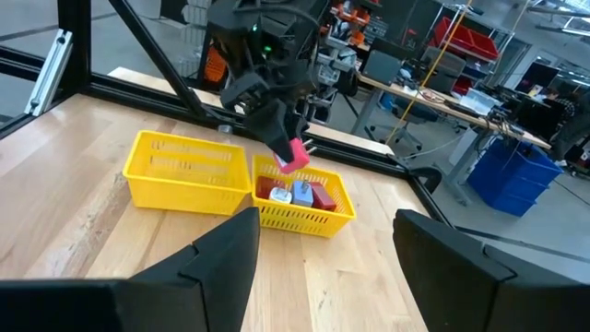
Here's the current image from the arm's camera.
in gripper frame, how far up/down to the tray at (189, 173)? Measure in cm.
Down by 11 cm.
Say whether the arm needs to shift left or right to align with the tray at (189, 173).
Left.
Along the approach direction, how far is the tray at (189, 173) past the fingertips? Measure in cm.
Approx. 33 cm.
